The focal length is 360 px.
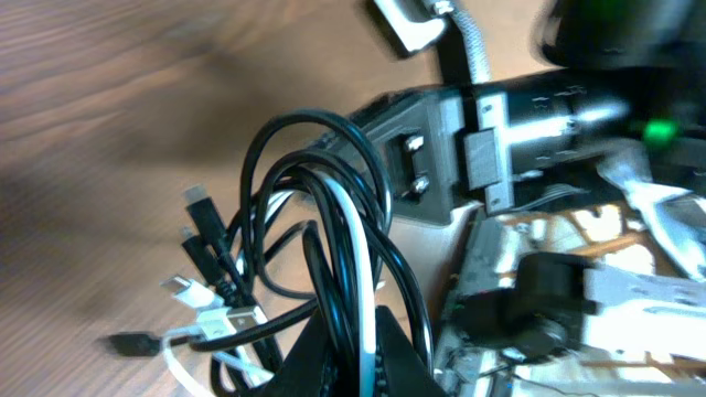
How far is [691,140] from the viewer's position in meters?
0.170

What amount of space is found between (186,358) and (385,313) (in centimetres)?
24.9

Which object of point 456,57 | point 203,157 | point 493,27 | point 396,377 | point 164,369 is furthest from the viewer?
point 493,27

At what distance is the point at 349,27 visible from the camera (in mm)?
568

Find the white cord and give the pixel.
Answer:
(365, 278)

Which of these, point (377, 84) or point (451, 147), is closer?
point (451, 147)

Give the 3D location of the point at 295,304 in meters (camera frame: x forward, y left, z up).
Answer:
(0.341, 0.058, -0.101)

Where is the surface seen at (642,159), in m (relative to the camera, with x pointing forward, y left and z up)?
(0.188, -0.152, 0.021)

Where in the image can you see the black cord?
[270,154]

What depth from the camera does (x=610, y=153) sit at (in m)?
0.195

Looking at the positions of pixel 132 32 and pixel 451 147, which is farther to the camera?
pixel 132 32

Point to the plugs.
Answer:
(204, 298)

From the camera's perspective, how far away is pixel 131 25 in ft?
1.144

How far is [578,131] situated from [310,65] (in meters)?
0.374

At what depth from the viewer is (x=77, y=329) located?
0.794ft

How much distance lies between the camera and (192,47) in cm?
38.0

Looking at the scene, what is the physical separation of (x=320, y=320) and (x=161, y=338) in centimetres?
24.4

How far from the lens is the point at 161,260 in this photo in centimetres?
28.8

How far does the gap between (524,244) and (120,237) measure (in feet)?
1.637

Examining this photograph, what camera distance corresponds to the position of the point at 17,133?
263 millimetres
